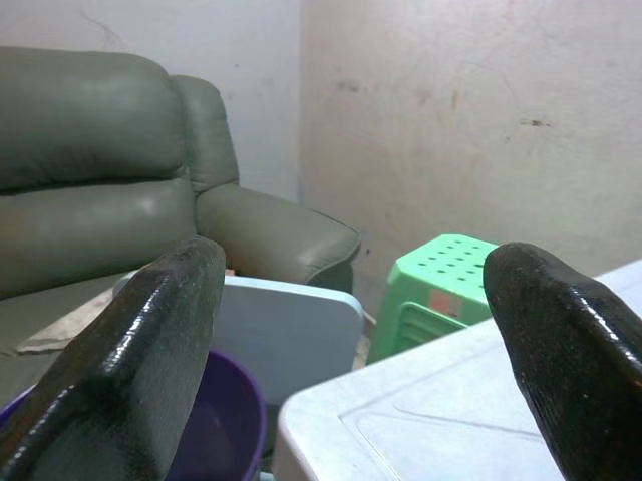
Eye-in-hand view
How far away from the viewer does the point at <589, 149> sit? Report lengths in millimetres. Roughly 794 millimetres
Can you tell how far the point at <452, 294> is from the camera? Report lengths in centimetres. Roughly 70.3 centimetres
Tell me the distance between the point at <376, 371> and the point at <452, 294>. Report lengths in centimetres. Roughly 48.9 centimetres
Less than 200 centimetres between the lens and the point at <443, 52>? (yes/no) Yes
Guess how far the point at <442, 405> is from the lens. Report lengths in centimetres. Roughly 23.3 centimetres
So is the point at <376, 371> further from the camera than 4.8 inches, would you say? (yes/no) Yes
